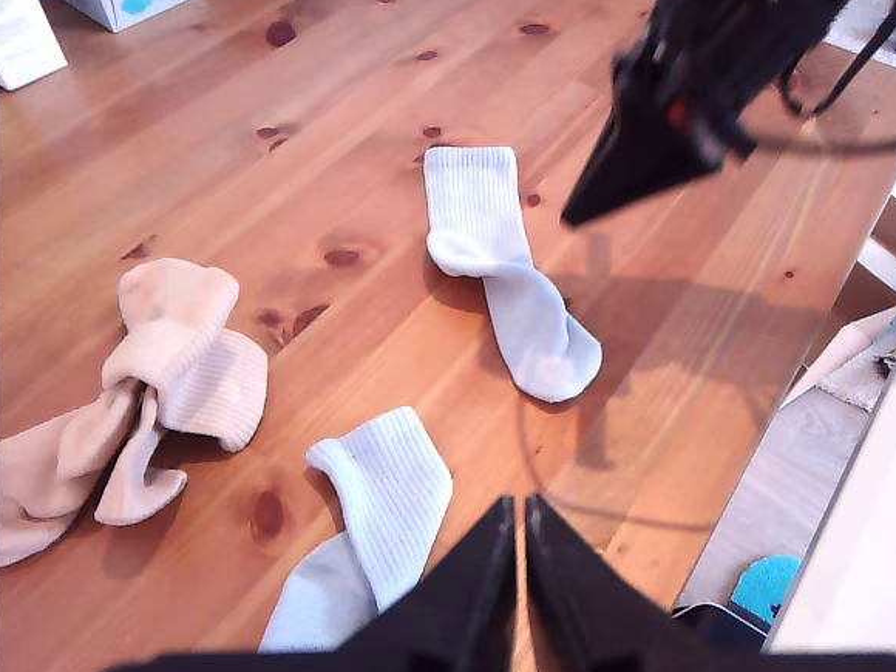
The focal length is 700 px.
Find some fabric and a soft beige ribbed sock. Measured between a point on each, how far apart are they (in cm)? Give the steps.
Fabric: pixel (478, 240), depth ≈ 48.0 cm
Soft beige ribbed sock: pixel (183, 373), depth ≈ 34.2 cm
Difference across the image ≈ 16.6 cm
Depth difference = 48.0 - 34.2 = 13.8 cm
Distance = √(difference across the image² + depth difference²) = √(16.6² + 13.8²) = 21.6 cm
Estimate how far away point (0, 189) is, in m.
0.50
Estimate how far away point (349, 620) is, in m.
0.33
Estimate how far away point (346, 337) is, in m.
0.44
